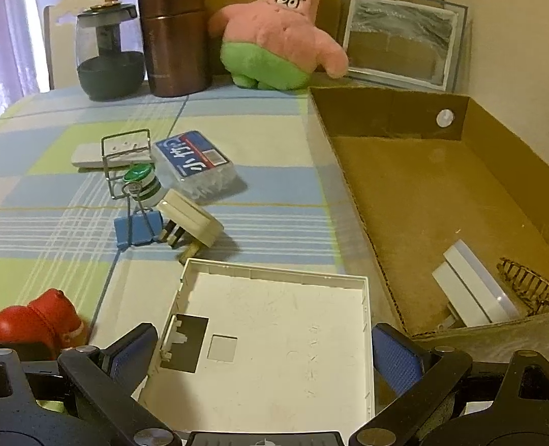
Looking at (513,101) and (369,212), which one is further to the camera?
(513,101)

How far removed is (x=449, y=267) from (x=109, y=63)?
59.5cm

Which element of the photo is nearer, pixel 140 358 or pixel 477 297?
pixel 140 358

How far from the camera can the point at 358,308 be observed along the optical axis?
6.01 inches

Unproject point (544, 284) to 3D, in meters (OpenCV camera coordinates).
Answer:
(0.200, 0.043, 0.227)

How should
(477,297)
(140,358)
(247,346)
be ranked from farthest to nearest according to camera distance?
(477,297)
(247,346)
(140,358)

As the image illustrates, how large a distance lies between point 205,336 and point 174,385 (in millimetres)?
23

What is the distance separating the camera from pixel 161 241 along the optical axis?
30.2 centimetres

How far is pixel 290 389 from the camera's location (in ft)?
0.41

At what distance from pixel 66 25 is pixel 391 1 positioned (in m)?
1.15

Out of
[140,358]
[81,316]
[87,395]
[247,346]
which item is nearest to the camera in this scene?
[87,395]

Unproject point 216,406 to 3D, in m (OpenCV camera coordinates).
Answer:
(-0.020, 0.064, 0.121)

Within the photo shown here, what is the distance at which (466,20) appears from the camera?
518 mm

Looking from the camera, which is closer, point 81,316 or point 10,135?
point 81,316

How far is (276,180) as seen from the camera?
1.230ft

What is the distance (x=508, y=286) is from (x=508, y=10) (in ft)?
1.36

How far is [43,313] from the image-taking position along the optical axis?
196 mm

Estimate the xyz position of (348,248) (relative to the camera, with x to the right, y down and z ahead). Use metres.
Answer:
(0.050, 0.017, 0.252)

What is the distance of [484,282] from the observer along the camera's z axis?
0.603 feet

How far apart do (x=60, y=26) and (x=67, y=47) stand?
93 mm

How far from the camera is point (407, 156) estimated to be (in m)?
0.41

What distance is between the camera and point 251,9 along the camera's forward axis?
533 mm

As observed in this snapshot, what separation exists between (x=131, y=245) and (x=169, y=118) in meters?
0.27
